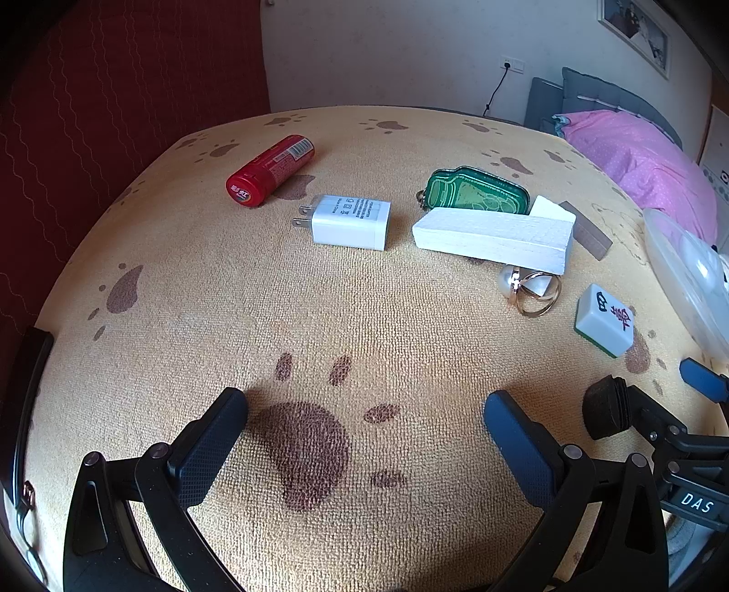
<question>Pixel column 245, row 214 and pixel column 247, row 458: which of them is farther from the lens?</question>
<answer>Pixel column 245, row 214.</answer>
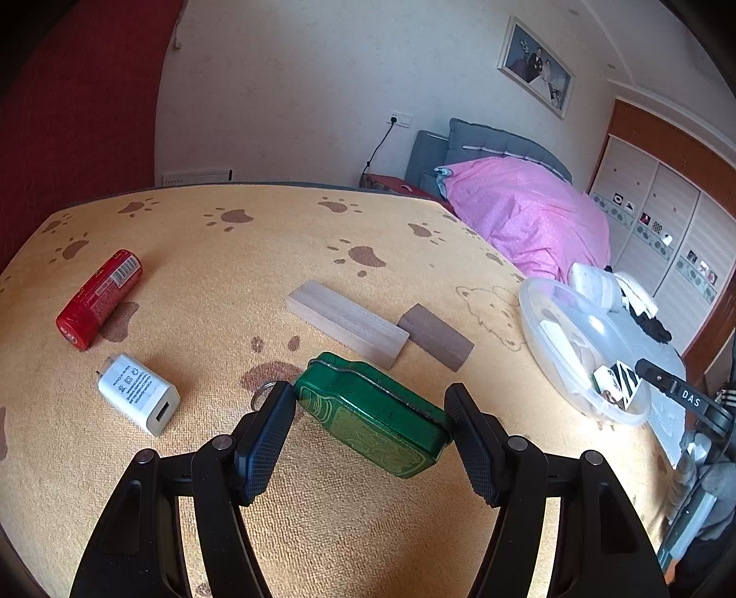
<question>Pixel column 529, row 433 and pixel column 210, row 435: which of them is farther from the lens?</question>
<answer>Pixel column 529, row 433.</answer>
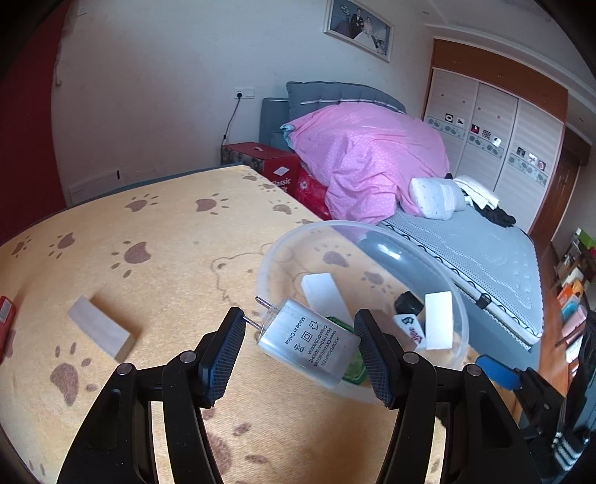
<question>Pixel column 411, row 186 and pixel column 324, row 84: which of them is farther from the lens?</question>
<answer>Pixel column 324, row 84.</answer>
